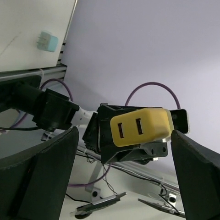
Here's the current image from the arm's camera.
Is the width of the pale blue adapter at pixel (46, 41) above 3.4 centimetres?
yes
Of the plug at pixel (141, 127) and the pale blue adapter at pixel (46, 41), which one is farther from the camera?
the pale blue adapter
Please give distance of the pale blue adapter at pixel (46, 41) from the plug at pixel (141, 127). Give it in cm. Roughly is fine.
42 centimetres
